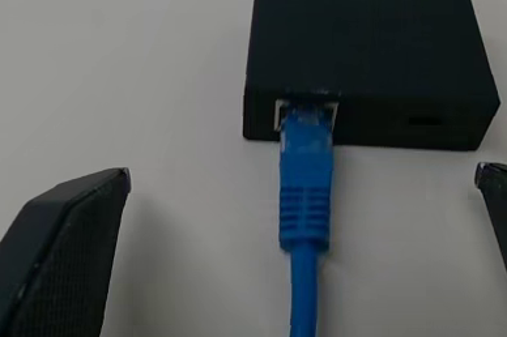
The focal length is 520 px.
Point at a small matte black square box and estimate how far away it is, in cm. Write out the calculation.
Location: (387, 46)
Endpoints: (248, 53), (487, 64)
Size in the image = √((487 − 248)² + (64 − 53)²) = 239 px
Physical size ≈ 5.4 cm
Depth = focal length × physical size / size in the image = 520 × 5.4 / 239 = 11.7 cm
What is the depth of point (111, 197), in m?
0.087
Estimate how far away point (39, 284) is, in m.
0.063
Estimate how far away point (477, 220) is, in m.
0.109
